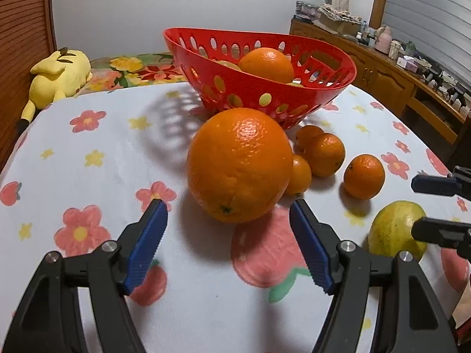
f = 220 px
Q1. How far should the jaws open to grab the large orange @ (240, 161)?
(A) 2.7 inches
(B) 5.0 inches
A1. A

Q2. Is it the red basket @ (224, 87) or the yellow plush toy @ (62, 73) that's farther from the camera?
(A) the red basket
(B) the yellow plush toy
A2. B

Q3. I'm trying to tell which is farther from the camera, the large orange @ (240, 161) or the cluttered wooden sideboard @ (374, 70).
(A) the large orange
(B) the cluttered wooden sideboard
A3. B

